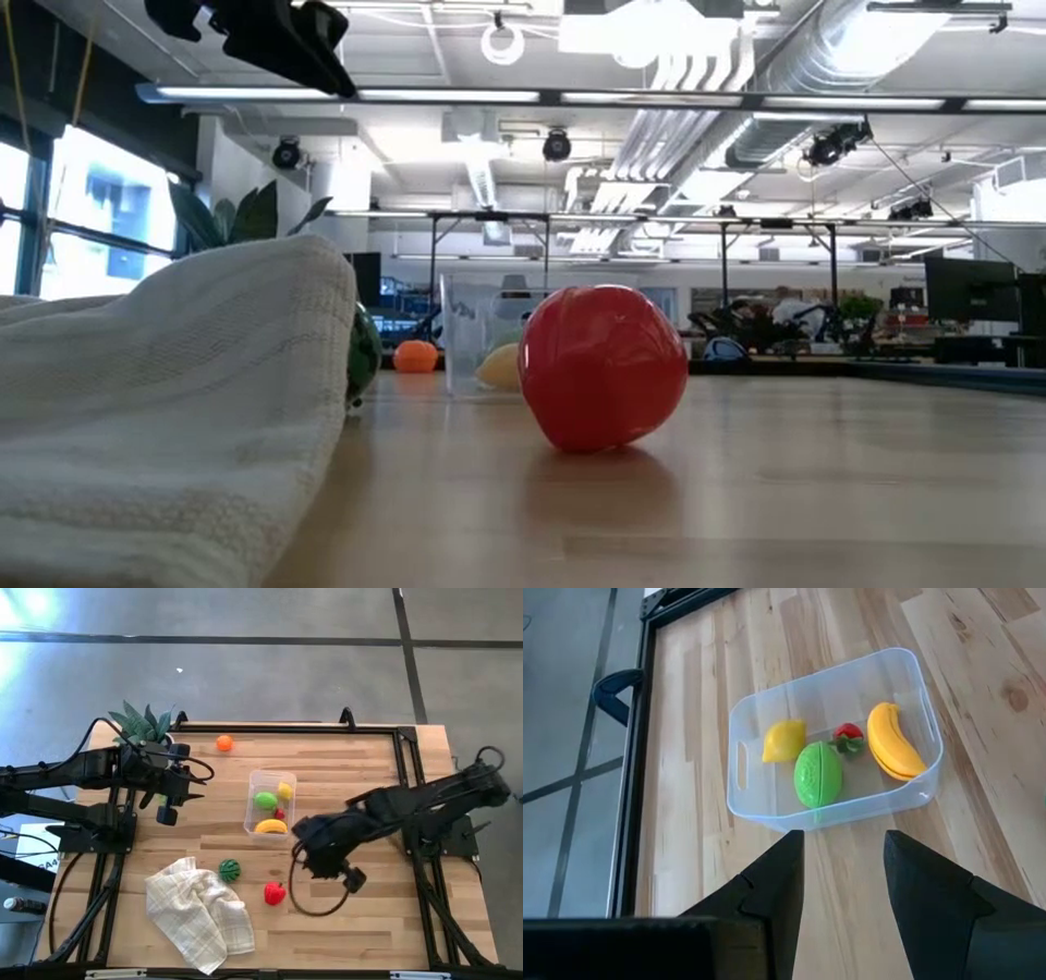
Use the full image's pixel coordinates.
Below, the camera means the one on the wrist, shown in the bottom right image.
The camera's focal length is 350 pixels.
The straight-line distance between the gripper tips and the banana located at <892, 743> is 24 cm.
